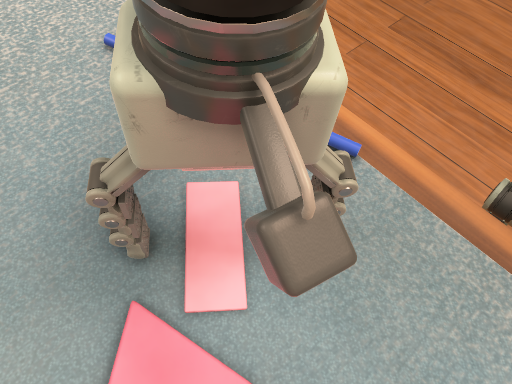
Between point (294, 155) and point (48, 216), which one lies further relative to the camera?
point (48, 216)

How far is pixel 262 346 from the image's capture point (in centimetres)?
25.0

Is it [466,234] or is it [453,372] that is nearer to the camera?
[453,372]

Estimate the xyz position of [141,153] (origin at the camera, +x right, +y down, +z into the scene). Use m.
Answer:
(-0.045, -0.015, 0.160)

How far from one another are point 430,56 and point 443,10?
1.166 ft

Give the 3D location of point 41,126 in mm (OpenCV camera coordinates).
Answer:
(-176, -54, 331)

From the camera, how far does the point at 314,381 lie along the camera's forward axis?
0.241 m

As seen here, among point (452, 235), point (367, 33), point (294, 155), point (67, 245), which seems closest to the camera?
point (294, 155)

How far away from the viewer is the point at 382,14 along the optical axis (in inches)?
68.72

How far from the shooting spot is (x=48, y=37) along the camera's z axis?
1.287 ft

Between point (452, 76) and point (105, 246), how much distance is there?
63.37 inches

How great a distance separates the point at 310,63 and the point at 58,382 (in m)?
0.221

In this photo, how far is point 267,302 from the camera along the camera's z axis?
0.265 meters

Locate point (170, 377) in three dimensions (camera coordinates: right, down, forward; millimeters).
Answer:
(-48, 105, 229)

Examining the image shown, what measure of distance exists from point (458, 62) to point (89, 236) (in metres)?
1.698

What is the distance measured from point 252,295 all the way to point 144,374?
0.080 m

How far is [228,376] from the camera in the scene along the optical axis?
0.765ft

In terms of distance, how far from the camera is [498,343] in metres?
0.262

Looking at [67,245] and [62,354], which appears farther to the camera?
[67,245]

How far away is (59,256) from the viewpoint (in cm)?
27.2

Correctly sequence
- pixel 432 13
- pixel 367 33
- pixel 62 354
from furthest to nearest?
pixel 432 13 > pixel 367 33 > pixel 62 354

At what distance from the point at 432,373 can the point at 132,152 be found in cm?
22.1

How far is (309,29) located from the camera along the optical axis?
124 millimetres
